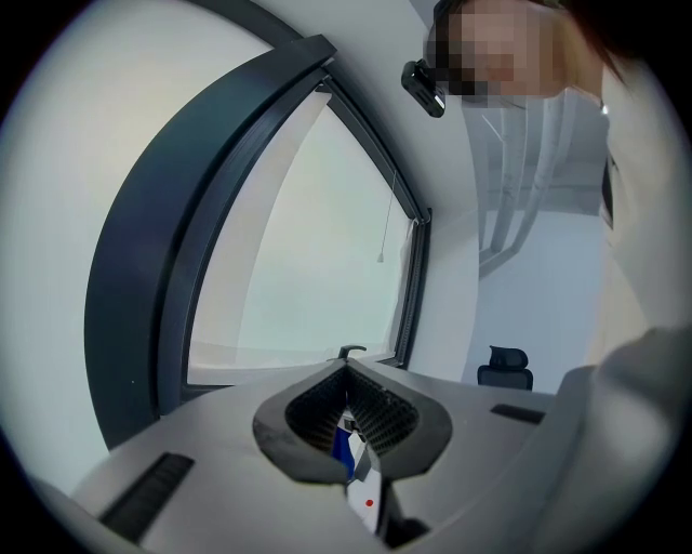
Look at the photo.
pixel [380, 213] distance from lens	23.9 inches
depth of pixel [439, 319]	27.4 inches
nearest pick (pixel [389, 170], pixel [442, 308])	Pixel [389, 170]
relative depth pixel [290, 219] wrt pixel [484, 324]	-36.2 inches
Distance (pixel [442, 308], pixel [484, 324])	42.4 inches
